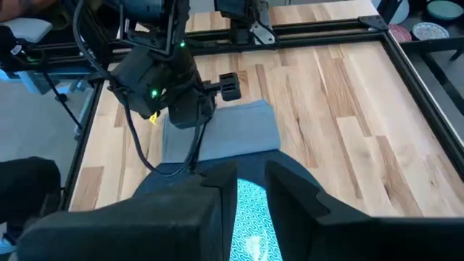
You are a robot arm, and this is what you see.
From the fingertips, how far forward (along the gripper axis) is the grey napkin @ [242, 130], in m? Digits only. 0.37
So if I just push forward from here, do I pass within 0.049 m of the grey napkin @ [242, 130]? No.
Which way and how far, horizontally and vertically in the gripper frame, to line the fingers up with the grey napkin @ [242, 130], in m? 0.01 right; 0.11 down
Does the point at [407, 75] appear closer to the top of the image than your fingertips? Yes.
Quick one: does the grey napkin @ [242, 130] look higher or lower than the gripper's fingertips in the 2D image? Higher.
